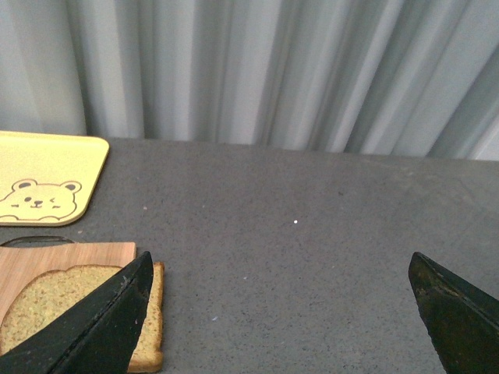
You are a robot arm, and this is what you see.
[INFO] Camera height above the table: 33.5 cm.
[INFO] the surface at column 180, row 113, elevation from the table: 5.7 cm.
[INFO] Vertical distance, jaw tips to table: 25.9 cm.
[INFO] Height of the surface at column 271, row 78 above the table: 14.7 cm.
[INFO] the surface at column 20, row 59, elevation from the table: 14.5 cm.
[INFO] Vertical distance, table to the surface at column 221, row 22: 23.1 cm.
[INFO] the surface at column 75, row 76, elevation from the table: 11.3 cm.
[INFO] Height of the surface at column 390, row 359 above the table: 0.0 cm.
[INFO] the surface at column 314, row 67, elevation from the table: 18.1 cm.
